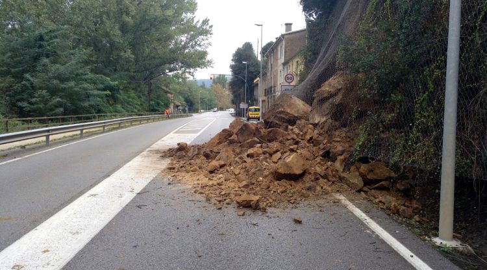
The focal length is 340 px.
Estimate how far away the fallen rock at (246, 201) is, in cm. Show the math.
Endpoints: (235, 199), (259, 200)
Actual span ≈ 35.5 cm
Apparent span = sqrt((259 - 235)^2 + (200 - 199)^2) = 24 px
Distance from the camera = focal length * actual span / apparent span = 340 * 35.5 / 24 = 502.9 cm
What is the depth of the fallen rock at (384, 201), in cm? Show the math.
Endpoints: (375, 200), (395, 201)
Actual span ≈ 30.8 cm
Apparent span = sqrt((395 - 375)^2 + (201 - 200)^2) = 20 px
Distance from the camera = focal length * actual span / apparent span = 340 * 30.8 / 20 = 523.6 cm
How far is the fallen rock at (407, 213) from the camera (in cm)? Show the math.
Endpoints: (398, 211), (414, 214)
Actual span ≈ 23.1 cm
Apparent span = sqrt((414 - 398)^2 + (214 - 211)^2) = 16 px
Distance from the camera = focal length * actual span / apparent span = 340 * 23.1 / 16 = 490.9 cm
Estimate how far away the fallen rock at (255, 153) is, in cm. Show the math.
Endpoints: (246, 154), (262, 150)
Actual span ≈ 39.7 cm
Apparent span = sqrt((262 - 246)^2 + (154 - 150)^2) = 16 px
Distance from the camera = focal length * actual span / apparent span = 340 * 39.7 / 16 = 843.6 cm
